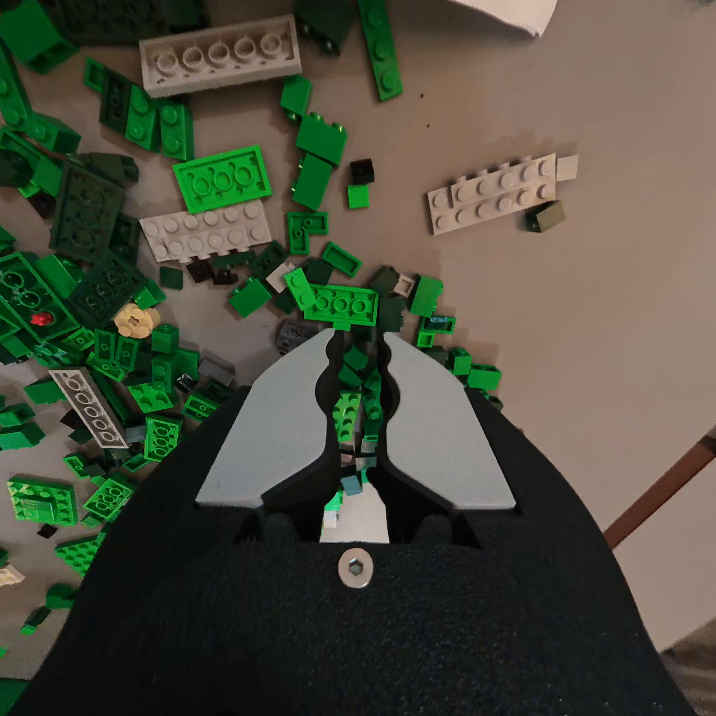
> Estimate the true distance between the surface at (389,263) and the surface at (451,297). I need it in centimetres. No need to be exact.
3 cm
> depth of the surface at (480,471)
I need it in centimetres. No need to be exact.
7 cm
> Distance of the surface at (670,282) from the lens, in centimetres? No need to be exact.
14 cm
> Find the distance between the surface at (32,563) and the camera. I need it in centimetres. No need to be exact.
21 cm
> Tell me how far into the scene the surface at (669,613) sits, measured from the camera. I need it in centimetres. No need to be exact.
27 cm
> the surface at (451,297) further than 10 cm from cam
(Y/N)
Y
